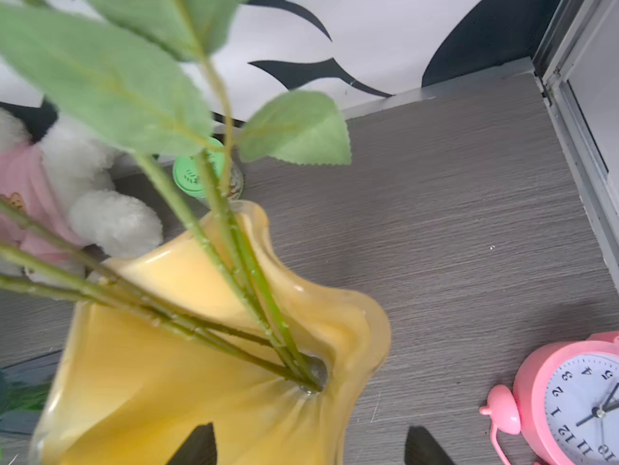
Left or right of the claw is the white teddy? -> left
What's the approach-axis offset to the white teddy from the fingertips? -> about 26.3 cm
